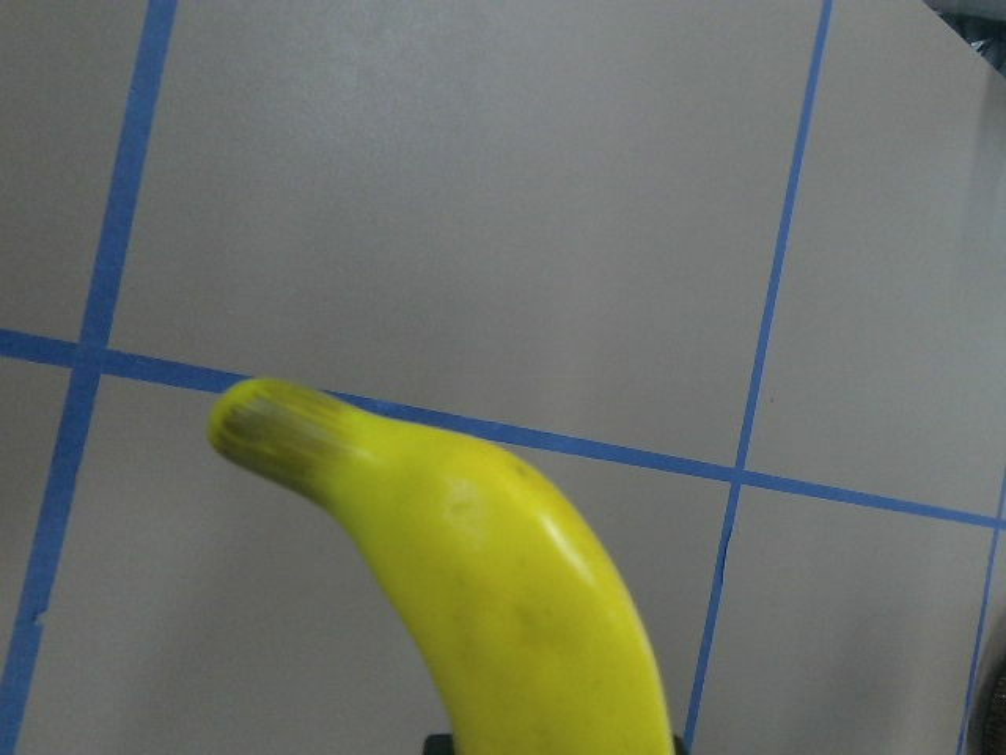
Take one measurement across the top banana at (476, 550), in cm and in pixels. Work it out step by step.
Actual size: about 3.8 cm
Opposite edges: (400, 611), (555, 487)
Size in pixels = sqrt((555 - 400)^2 + (611 - 487)^2) = 198 px
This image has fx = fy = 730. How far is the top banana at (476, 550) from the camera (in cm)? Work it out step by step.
Distance from the camera = focal length * actual size / size in pixels = 730 * 3.8 / 198 = 14.0 cm
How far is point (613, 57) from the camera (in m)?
0.415
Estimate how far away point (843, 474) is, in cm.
56.6
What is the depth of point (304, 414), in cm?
15.7
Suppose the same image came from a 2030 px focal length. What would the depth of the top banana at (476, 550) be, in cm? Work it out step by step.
Distance from the camera = focal length * actual size / size in pixels = 2030 * 3.8 / 198 = 39.0 cm
